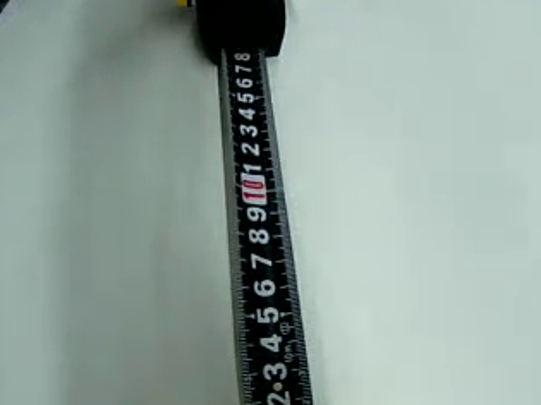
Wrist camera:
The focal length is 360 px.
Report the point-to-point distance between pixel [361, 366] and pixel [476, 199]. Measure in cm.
About 9.2 cm.
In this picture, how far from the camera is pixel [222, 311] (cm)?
About 13.5 cm.
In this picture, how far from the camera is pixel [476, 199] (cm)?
About 14.7 cm.
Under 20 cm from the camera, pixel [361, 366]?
Yes.
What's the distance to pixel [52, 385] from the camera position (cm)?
About 12.5 cm.
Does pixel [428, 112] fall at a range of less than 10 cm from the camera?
No.
